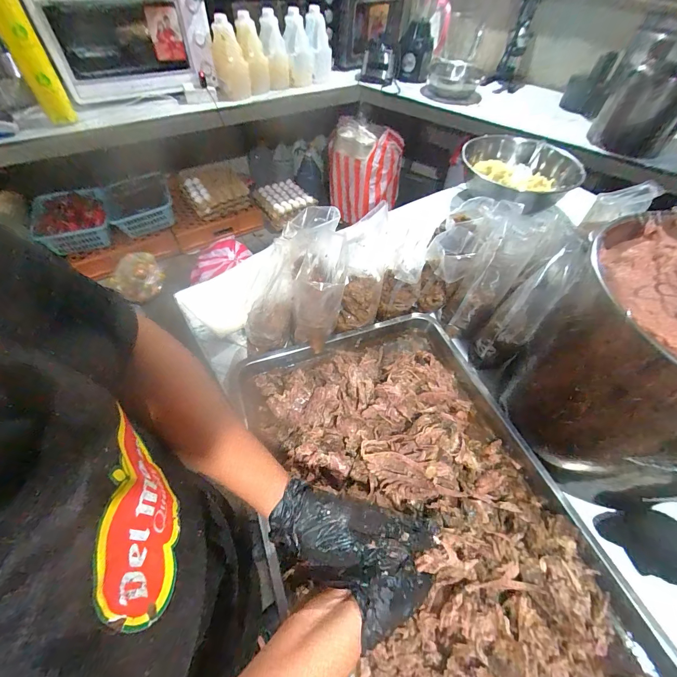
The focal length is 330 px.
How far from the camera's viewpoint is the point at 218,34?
49.24 inches

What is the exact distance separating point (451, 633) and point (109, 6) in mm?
2026

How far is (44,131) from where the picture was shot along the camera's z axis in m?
1.198

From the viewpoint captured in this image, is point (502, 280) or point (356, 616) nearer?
point (356, 616)

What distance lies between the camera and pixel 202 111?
4.640 ft

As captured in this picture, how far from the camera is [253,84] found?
1374 mm

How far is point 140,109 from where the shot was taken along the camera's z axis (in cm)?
144.3

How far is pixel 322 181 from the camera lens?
2190mm

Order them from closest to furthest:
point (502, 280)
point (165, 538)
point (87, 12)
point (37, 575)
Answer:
point (37, 575) → point (165, 538) → point (502, 280) → point (87, 12)

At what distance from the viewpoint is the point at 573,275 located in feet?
1.355

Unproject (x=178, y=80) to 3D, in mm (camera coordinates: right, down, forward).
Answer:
(-654, -1056, 1344)

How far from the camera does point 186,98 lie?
4.529ft

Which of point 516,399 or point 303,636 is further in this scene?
point 516,399

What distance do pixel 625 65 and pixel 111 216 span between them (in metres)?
2.274

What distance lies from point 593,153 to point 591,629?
1.700 metres

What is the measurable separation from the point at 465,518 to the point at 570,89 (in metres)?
2.109

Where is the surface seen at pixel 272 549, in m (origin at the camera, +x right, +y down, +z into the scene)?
(-0.079, 0.254, 0.395)

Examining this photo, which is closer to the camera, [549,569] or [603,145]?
[549,569]

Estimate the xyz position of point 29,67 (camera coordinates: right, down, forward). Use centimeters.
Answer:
(-100.6, -88.4, 107.1)

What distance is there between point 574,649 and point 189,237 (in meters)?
1.965

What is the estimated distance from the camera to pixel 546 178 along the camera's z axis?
0.922 metres

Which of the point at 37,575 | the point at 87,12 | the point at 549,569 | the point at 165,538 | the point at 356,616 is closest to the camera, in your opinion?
the point at 37,575

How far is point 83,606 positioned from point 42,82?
161.3 cm
